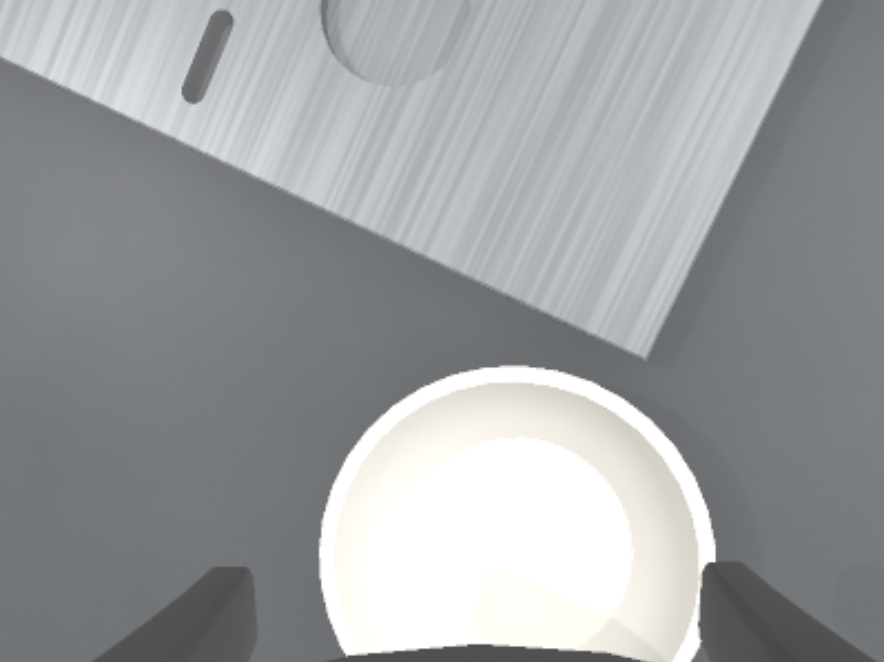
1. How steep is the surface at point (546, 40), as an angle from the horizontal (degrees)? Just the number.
0
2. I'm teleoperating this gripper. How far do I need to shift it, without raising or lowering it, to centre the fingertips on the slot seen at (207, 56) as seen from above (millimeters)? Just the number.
115
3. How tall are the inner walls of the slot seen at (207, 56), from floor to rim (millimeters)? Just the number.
7
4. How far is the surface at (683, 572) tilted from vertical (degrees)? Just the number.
36
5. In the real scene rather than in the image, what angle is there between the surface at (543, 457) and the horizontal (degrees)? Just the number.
0
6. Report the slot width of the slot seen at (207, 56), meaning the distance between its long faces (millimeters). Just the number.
5
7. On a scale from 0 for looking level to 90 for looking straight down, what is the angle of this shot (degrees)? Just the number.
80
